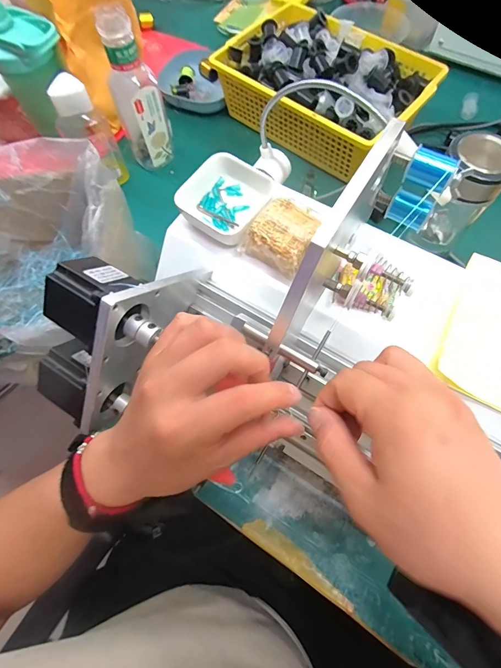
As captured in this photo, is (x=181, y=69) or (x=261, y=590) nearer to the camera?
(x=261, y=590)

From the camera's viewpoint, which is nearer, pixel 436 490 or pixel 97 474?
pixel 436 490

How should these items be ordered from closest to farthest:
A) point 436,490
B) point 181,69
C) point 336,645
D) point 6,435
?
point 436,490
point 336,645
point 181,69
point 6,435

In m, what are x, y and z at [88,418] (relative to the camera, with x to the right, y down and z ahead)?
(-0.134, 0.070, 0.293)

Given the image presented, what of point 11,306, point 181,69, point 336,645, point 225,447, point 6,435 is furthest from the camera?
point 6,435

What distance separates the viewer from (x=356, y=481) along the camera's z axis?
0.595ft

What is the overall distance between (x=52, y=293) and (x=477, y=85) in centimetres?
79.8

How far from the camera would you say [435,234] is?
0.456 m

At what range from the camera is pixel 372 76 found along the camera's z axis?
0.530m

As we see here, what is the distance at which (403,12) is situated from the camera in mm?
657

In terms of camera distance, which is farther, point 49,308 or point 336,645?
point 336,645

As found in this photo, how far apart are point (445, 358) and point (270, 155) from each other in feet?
0.887

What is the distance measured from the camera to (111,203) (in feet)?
1.203

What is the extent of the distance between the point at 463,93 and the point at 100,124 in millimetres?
621

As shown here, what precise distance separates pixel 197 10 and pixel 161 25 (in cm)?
9.5

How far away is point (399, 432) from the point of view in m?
0.173

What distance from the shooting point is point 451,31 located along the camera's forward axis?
0.661 metres

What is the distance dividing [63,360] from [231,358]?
175mm

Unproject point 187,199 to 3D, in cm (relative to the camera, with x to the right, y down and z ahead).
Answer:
(-6.2, -13.2, 35.3)

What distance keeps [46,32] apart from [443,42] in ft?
2.223

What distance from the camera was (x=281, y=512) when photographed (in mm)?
386

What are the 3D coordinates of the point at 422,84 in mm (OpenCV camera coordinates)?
(263, -379, 546)

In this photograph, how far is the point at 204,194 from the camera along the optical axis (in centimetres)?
36.3
